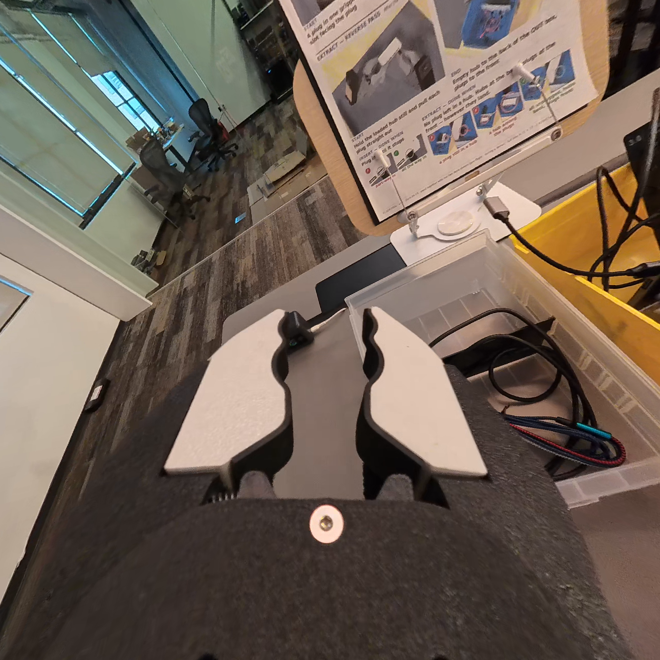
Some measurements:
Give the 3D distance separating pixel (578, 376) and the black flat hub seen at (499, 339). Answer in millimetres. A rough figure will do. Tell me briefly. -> Close to 101 millimeters.
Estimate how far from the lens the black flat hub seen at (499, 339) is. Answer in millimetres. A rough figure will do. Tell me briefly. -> 301 millimeters, roughly.
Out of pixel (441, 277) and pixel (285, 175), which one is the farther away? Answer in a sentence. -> Pixel (285, 175) is further away.
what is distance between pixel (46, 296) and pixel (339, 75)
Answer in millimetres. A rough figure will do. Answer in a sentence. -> It's about 3360 millimeters.
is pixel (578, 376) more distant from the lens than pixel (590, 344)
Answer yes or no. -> yes
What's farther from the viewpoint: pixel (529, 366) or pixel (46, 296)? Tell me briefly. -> pixel (46, 296)
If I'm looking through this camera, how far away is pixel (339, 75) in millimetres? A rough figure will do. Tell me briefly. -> 325 millimeters or so.
